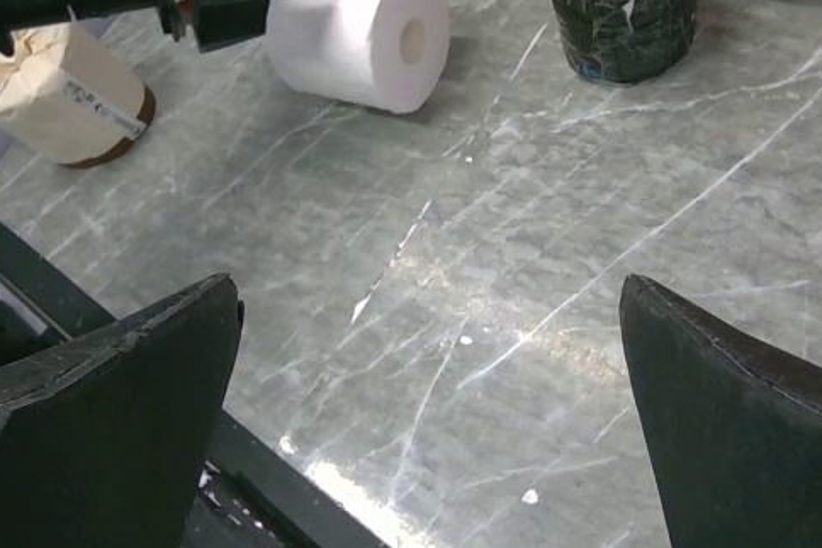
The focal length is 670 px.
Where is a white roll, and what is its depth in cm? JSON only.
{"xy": [360, 38], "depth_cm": 46.8}
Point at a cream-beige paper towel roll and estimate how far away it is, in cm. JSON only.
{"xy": [67, 97], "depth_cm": 58.8}
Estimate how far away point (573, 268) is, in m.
0.449
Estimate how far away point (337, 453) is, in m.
0.448
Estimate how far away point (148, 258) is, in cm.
58.6
